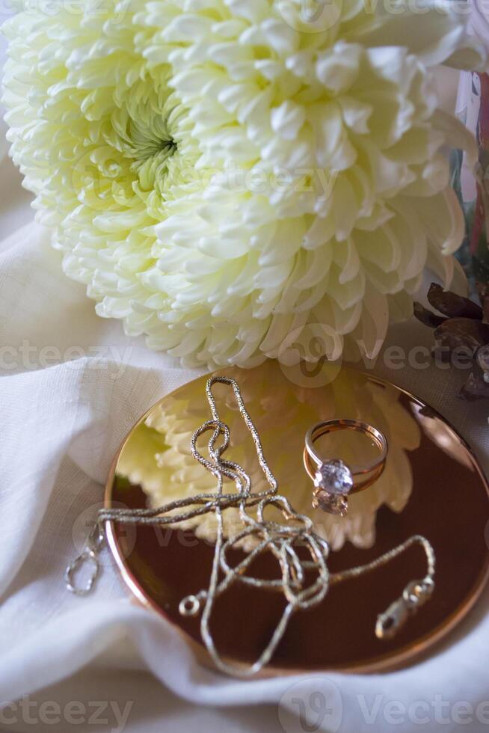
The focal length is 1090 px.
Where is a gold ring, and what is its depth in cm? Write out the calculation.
Pixel: (338, 470)
Opposite edges: (323, 510), (359, 420)
Size in pixels = √((359 − 323)² + (510 − 420)²) = 97 px
Actual size ≈ 2.3 cm
Distance = focal length × actual size ÷ size in pixels = 1090 × 2.3 ÷ 97 = 25.8 cm
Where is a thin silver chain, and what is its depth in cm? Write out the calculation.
Pixel: (265, 538)
Opposite edges: (101, 511), (418, 606)
Size in pixels = √((418 − 101)² + (606 − 511)²) = 331 px
Actual size ≈ 7.4 cm
Distance = focal length × actual size ÷ size in pixels = 1090 × 7.4 ÷ 331 = 24.4 cm
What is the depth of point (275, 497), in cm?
25.7
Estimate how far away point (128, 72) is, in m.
0.27
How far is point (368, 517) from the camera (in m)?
0.25
